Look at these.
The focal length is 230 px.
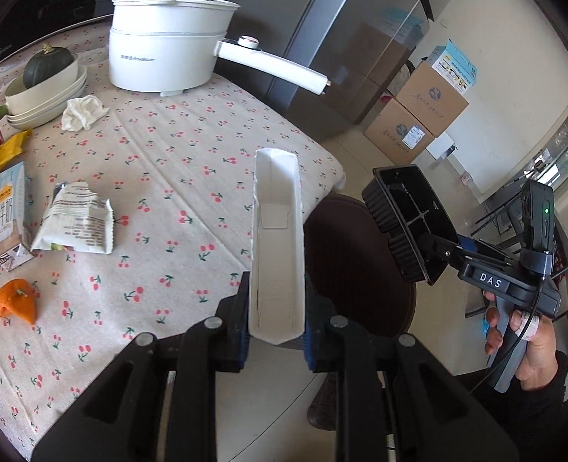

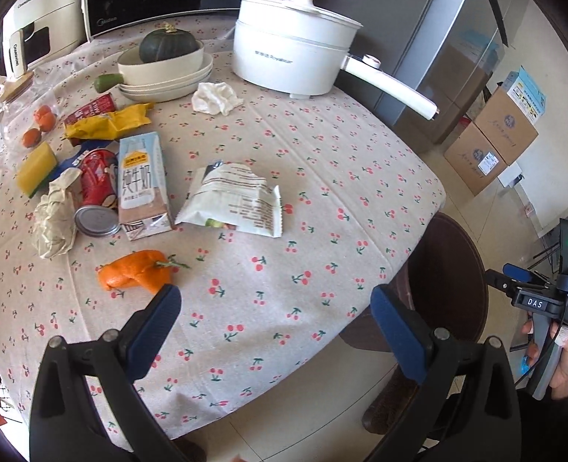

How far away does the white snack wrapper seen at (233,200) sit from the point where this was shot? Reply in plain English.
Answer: It's roughly 7.9 inches from the lens.
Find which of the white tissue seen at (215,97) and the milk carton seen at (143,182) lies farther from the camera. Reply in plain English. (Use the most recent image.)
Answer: The white tissue is farther.
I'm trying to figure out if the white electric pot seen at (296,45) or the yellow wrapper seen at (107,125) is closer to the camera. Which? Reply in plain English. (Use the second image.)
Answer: I'd say the yellow wrapper.
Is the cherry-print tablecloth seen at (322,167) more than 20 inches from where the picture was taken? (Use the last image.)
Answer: no
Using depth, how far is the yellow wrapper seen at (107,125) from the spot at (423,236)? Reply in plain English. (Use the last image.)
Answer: That's roughly 21.7 inches.
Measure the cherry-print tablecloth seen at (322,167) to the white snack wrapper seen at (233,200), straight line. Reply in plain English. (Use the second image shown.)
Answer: It's about 5.3 inches.
